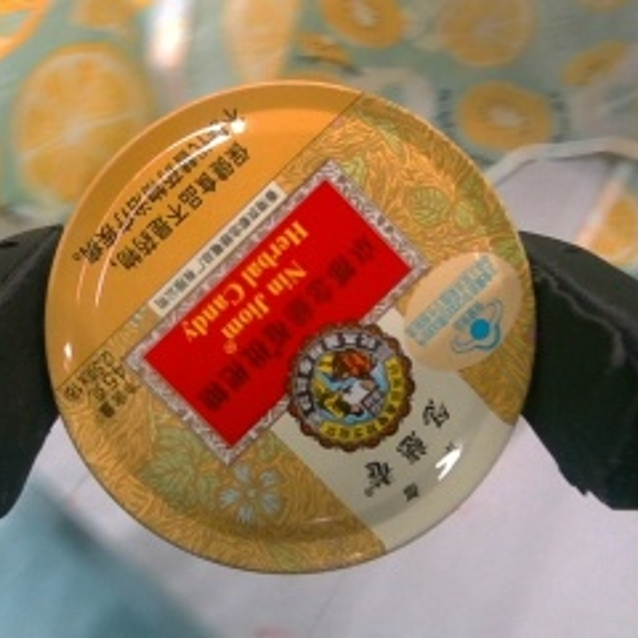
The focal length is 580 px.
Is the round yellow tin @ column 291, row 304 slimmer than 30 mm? no
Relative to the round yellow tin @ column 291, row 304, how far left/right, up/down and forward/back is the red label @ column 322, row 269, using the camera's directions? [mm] right by 4 mm, up by 4 mm, forward by 0 mm
